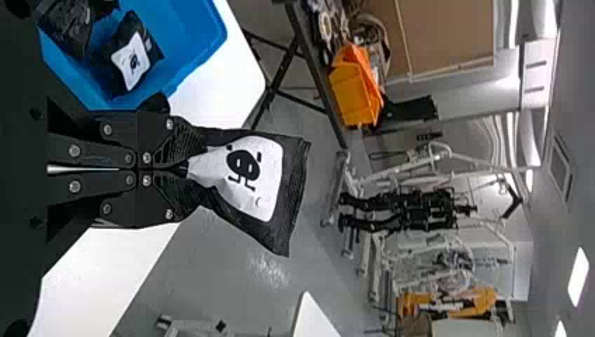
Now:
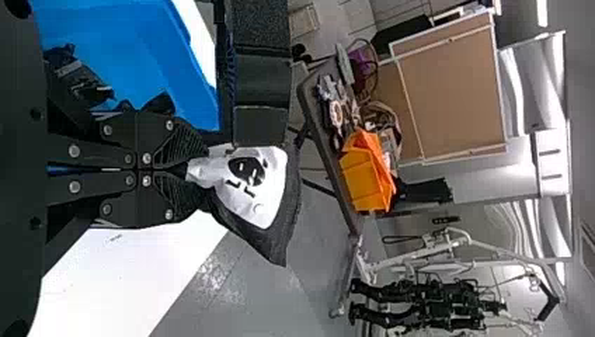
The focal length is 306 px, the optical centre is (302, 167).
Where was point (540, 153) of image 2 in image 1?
[527, 66]
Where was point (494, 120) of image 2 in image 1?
[485, 31]
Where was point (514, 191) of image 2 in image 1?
[496, 106]
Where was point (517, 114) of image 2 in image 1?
[510, 24]
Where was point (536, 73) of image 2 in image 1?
out of view
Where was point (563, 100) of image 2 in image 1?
[558, 6]
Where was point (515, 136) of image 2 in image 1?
[505, 49]
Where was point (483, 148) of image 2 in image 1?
[471, 61]
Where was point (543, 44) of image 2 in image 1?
out of view
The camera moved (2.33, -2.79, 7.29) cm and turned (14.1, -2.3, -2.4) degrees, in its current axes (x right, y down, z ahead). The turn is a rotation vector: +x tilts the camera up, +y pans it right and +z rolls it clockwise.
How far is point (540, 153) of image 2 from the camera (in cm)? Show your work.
Match in image 1: (527, 66)
Lens distortion: small
Corrected for the turn = (527, 66) rotated by (-14.1, 2.3, 2.4) degrees = (538, 152)
Shift in x = 538 - 540 = -2 px, too small to triangulate
Depth: about 397.2 cm
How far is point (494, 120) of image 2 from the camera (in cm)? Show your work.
Match in image 1: (485, 31)
Lens distortion: small
Corrected for the turn = (485, 31) rotated by (-14.1, 2.3, 2.4) degrees = (492, 119)
Shift in x = 492 - 494 = -2 px, too small to triangulate
Depth: about 311.6 cm
